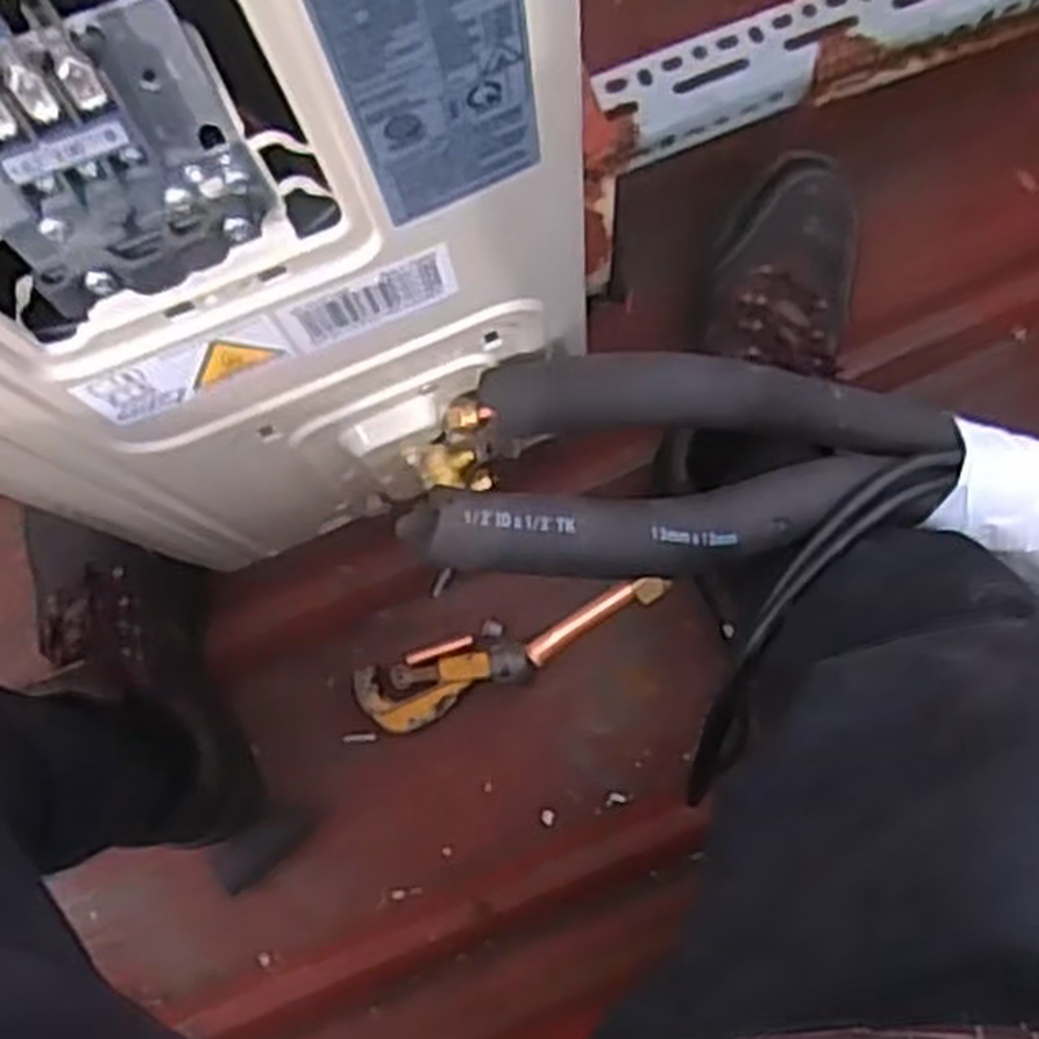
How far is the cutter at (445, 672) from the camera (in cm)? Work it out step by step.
Opposite edges: (360, 710), (527, 649)
Physical size across the view ≈ 13.8 cm
Size in the image = sqrt((527 - 360)^2 + (710 - 649)^2) = 178 px
Focal length ≈ 1130 px
Distance from the camera = focal length * physical size / size in the image = 1130 * 13.8 / 178 = 87.6 cm
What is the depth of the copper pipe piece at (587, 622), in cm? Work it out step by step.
Opposite edges: (527, 658), (666, 579)
Physical size across the view ≈ 8.2 cm
Size in the image = sqrt((666 - 527)^2 + (658 - 579)^2) = 160 px
Distance from the camera = focal length * physical size / size in the image = 1130 * 8.2 / 160 = 57.9 cm
